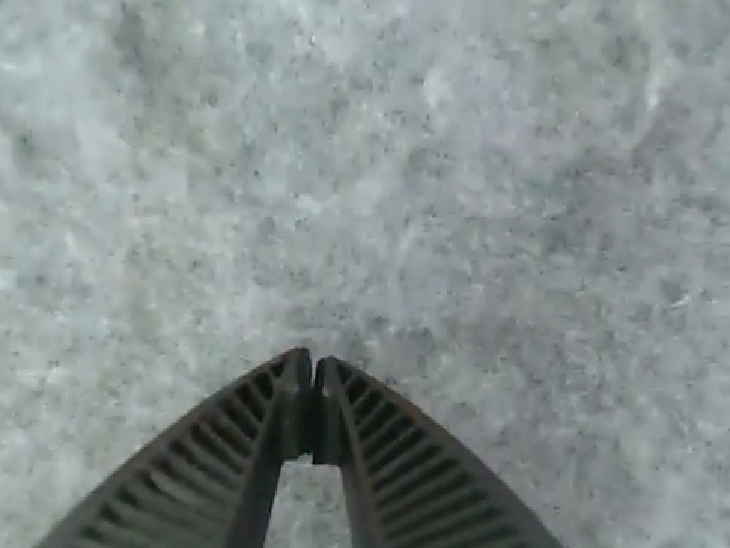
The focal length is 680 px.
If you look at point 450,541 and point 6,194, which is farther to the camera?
point 6,194

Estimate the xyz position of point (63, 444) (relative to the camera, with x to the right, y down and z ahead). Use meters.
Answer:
(-0.057, 0.032, 0.130)

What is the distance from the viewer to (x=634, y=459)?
0.14 metres

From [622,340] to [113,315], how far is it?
0.341 ft

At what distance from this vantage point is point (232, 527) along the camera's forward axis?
0.09m

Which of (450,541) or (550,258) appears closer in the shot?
(450,541)

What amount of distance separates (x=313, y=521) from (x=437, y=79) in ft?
0.31

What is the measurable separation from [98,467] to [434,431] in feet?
0.22

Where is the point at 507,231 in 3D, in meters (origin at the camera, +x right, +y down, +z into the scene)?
(0.030, -0.009, 0.143)

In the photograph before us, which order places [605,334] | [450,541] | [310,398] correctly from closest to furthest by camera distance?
[450,541] → [310,398] → [605,334]

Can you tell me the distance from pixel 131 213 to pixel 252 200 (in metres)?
0.02

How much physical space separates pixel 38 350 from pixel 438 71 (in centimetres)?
9.8

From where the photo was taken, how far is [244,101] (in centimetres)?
13.9

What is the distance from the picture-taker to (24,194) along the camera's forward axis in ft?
0.43

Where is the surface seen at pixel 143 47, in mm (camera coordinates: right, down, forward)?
(-45, -46, 137)

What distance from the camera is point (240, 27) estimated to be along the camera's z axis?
140mm

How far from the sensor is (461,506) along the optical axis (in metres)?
0.09

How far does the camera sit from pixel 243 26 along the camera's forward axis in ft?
0.46

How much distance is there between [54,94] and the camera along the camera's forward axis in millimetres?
134

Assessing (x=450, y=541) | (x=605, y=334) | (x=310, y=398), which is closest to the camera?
(x=450, y=541)

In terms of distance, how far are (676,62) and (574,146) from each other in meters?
0.03

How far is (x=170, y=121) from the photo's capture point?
0.448ft

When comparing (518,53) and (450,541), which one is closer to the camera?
(450,541)
